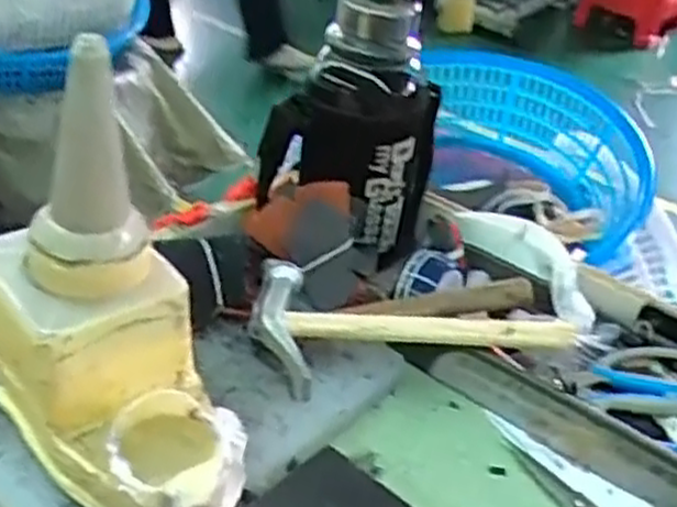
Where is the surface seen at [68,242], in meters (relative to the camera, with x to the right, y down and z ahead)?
(-0.158, -0.006, 0.488)

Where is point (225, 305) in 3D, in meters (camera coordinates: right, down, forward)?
(-0.092, 0.042, 0.676)

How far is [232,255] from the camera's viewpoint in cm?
68.3

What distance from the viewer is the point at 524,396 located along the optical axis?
62.8 centimetres

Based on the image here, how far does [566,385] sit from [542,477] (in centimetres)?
7.7

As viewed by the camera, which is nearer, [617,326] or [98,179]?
[98,179]

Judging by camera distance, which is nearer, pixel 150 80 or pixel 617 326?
pixel 617 326

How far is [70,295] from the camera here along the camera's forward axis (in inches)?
19.61

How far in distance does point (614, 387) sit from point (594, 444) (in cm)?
6.1

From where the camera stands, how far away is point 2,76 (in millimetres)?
1404

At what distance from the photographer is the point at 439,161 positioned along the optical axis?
124.8 centimetres

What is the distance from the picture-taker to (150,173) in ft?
4.963

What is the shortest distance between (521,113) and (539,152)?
70 millimetres

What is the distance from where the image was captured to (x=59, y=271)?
49.1 centimetres

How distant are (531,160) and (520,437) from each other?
2.487 feet

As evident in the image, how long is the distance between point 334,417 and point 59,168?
0.275m

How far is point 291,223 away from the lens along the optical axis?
739 mm

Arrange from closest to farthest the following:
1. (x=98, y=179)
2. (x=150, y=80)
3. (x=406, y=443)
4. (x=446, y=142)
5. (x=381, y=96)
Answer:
(x=98, y=179), (x=406, y=443), (x=381, y=96), (x=446, y=142), (x=150, y=80)

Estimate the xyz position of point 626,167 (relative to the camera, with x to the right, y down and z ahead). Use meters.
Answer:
(0.461, -0.137, 1.324)

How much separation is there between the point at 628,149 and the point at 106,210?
979 millimetres

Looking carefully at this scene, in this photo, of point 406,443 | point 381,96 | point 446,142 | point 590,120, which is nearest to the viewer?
point 406,443

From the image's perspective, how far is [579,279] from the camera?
0.690 metres

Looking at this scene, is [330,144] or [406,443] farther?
[330,144]
